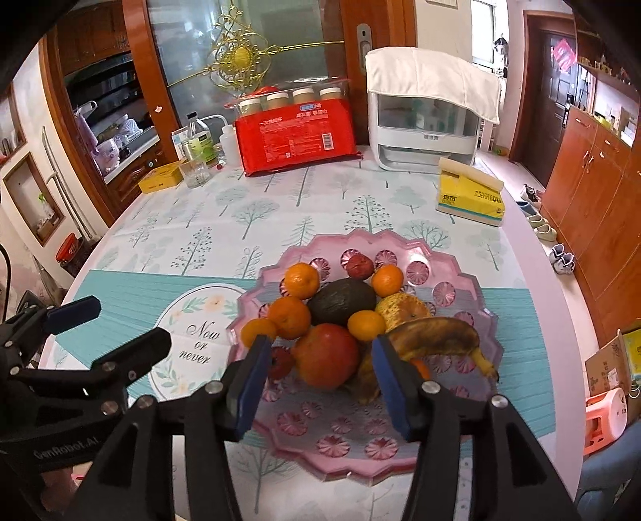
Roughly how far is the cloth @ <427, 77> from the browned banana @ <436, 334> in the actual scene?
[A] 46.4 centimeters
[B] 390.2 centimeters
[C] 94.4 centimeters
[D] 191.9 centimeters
A
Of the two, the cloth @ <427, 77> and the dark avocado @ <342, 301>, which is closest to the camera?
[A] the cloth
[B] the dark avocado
B
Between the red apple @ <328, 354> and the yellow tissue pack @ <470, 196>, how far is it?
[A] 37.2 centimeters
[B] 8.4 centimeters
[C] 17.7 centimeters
A
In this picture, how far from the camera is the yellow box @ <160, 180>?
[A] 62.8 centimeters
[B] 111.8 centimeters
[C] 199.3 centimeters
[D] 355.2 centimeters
A
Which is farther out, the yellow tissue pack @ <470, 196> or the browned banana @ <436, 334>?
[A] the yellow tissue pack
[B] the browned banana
A
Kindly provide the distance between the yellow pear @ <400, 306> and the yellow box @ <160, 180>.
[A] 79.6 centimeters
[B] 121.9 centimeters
A
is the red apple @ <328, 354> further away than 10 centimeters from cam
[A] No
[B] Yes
B
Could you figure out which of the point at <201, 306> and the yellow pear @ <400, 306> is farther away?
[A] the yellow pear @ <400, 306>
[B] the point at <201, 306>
B
